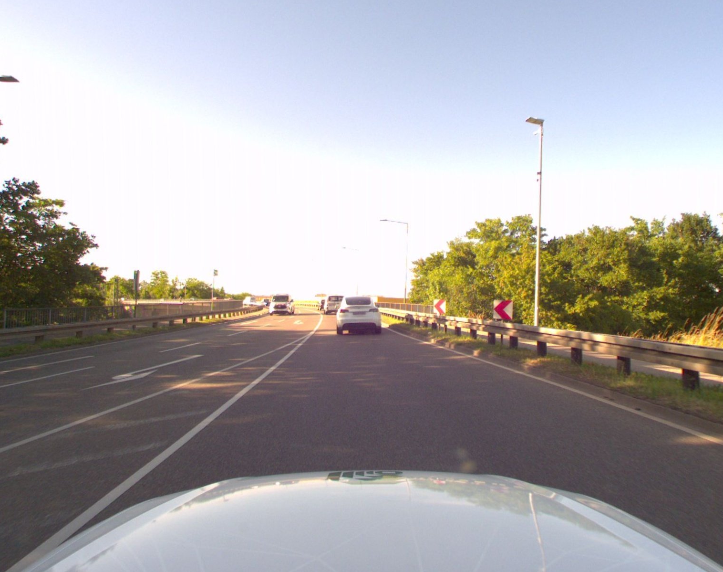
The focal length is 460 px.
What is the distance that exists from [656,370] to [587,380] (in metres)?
2.63

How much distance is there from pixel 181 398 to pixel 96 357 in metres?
7.48

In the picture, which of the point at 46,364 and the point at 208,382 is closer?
the point at 208,382

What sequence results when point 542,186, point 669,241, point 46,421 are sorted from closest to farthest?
point 46,421
point 542,186
point 669,241

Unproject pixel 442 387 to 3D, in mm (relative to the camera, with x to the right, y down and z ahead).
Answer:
(1379, 1708, 7851)

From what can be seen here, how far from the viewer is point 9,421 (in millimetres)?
6010

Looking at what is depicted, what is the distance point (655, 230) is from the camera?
144 ft

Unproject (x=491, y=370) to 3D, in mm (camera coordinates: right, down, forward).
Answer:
(2720, 1749, 9618)

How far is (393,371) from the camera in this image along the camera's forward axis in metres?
9.64

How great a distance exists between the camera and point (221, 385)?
8342 mm

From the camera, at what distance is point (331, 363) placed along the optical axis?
433 inches

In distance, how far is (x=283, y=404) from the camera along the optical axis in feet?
22.3

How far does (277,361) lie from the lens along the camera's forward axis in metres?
11.5

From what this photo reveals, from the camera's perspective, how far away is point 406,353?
41.7 feet

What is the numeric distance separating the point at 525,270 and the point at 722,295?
29.4m

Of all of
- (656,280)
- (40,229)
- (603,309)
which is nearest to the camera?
(40,229)

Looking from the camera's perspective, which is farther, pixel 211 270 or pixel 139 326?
pixel 211 270

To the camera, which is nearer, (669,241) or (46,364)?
(46,364)

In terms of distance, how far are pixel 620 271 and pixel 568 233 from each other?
5.67 meters

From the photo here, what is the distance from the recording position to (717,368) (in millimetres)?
5617

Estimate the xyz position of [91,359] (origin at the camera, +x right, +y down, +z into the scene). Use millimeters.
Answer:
(-7407, 2007, 12596)

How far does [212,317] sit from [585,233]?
30564 mm

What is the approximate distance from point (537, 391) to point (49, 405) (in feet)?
24.9
